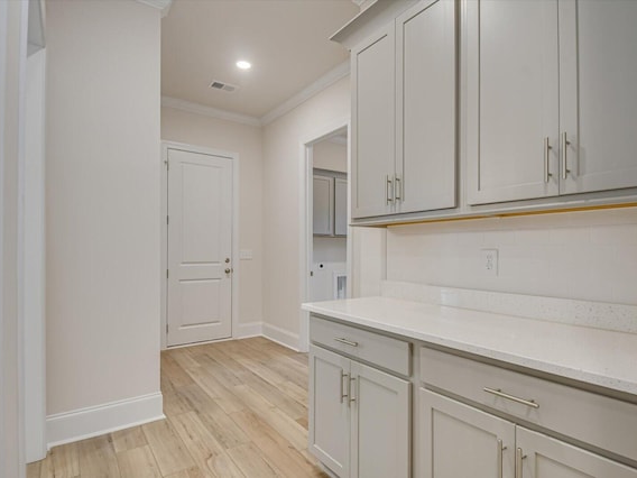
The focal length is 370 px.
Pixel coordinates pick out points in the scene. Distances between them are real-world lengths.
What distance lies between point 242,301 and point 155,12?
10.5 feet

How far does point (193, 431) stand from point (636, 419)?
237cm

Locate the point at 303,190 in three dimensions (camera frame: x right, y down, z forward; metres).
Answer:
(-0.16, -0.54, 4.12)

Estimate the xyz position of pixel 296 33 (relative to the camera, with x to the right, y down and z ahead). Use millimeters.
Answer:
(-174, -1683, 3060)

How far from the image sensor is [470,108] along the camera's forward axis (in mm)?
1582

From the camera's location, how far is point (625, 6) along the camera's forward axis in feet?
3.75

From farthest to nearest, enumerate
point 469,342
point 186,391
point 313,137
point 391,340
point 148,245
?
1. point 313,137
2. point 186,391
3. point 148,245
4. point 391,340
5. point 469,342

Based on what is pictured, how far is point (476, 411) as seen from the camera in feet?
3.84

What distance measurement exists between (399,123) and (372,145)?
220 mm

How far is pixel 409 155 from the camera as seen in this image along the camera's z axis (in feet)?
6.12

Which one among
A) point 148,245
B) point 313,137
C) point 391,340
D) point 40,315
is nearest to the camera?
point 391,340

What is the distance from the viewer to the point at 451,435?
49.2 inches

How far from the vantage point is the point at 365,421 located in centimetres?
160

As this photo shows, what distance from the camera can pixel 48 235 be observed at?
7.52ft

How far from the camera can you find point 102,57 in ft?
8.09

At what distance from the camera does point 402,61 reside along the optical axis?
1.90 meters

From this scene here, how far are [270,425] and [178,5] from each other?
301 centimetres

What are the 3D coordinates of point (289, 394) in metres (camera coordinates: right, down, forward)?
(-0.23, 1.25, 3.01)

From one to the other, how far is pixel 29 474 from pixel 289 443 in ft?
4.47

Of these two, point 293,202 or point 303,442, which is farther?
point 293,202

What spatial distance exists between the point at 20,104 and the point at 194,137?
3656mm
